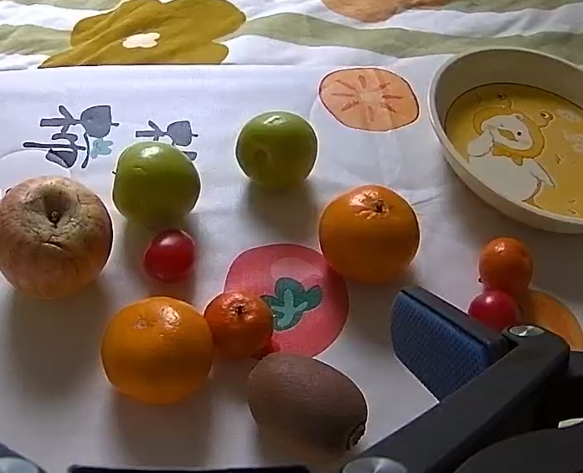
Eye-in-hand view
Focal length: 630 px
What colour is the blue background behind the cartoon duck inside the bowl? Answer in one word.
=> Yellow
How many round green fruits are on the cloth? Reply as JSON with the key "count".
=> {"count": 2}
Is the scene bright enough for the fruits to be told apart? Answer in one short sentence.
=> Yes, the light is good enough to tell the fruits apart clearly.
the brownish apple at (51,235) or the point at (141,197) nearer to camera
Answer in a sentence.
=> Of the brownish apple at (51,235) and the point at (141,197), the camera is closer to the brownish apple at (51,235).
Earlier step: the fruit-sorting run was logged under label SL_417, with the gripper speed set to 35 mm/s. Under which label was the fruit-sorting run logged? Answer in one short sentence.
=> The run was logged under label SL_417.
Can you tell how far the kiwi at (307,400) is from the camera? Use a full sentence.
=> The distance between the camera and the kiwi at (307,400) comes out to 29.7 centimetres.
